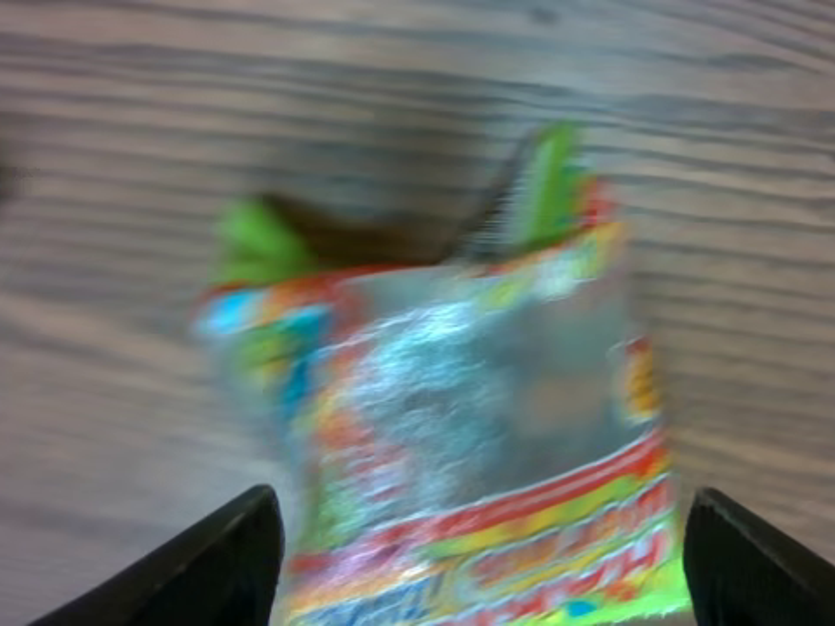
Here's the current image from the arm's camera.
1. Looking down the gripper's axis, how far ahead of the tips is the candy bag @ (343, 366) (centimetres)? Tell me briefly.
About 5.4 centimeters along the axis.
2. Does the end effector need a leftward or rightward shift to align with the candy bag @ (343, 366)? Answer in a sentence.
For the candy bag @ (343, 366), it's left.
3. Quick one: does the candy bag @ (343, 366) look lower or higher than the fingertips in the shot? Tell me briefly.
In the shot, the candy bag @ (343, 366) appears higher than the fingertips.
